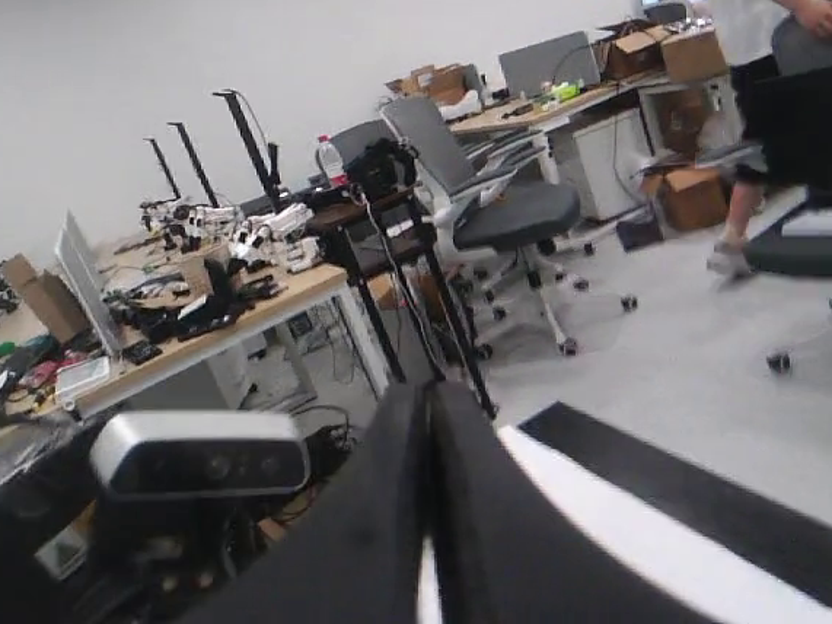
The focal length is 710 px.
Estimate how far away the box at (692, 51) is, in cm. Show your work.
Real span ≈ 21.6 cm
Edges: (687, 33), (700, 79)
Apparent span = √((700 − 687)² + (79 − 33)²) = 48 px
Distance from the camera = focal length × real span / apparent span = 710 × 21.6 / 48 = 319.5 cm
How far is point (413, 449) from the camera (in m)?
0.095
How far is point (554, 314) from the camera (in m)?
2.899
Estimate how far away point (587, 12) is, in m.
5.429
